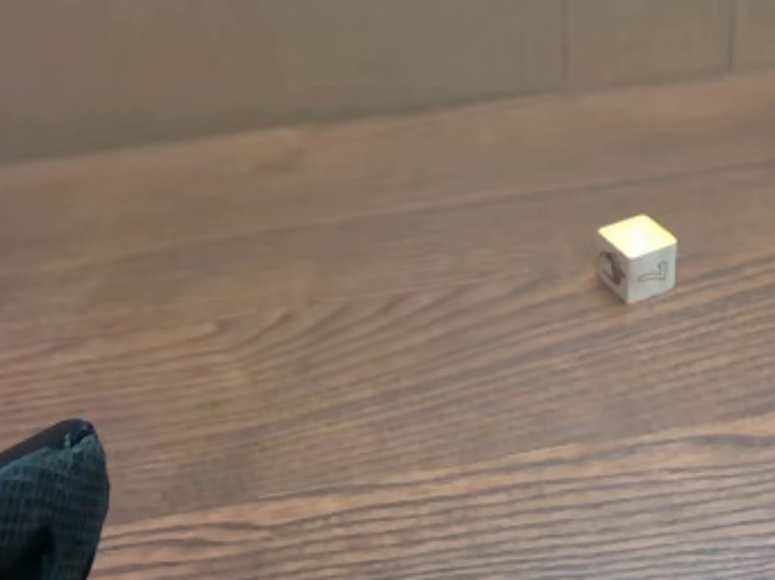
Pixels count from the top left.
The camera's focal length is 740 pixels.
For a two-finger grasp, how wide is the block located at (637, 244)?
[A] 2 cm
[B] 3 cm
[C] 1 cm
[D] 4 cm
D
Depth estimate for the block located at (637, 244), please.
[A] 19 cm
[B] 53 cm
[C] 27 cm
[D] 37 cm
D
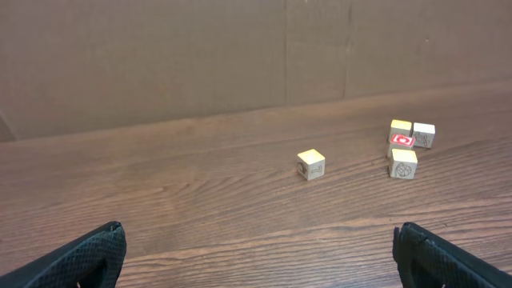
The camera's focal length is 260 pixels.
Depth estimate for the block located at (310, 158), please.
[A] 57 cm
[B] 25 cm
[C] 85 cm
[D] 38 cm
D
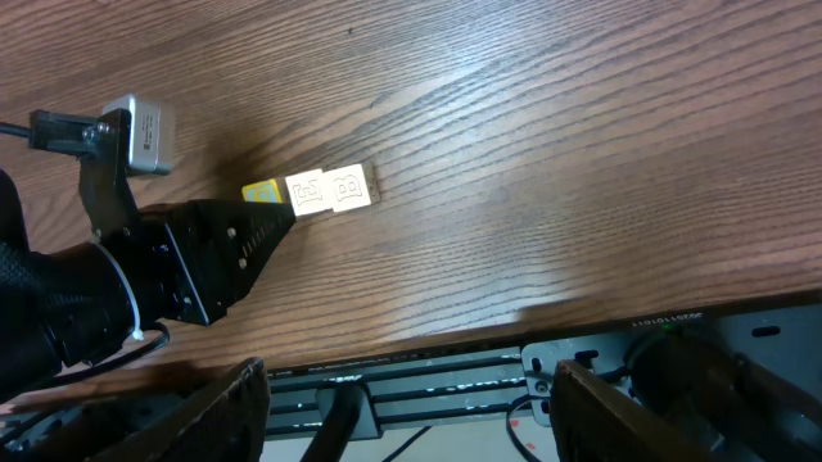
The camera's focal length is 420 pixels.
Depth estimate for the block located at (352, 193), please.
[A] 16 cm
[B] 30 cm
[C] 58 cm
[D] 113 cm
B
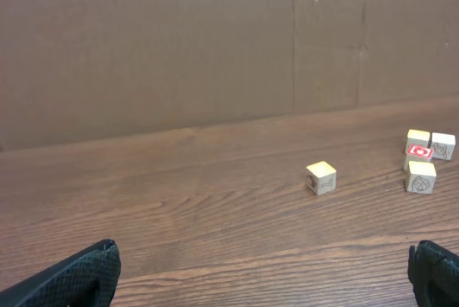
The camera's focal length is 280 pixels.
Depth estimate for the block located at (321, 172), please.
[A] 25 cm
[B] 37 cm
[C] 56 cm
B
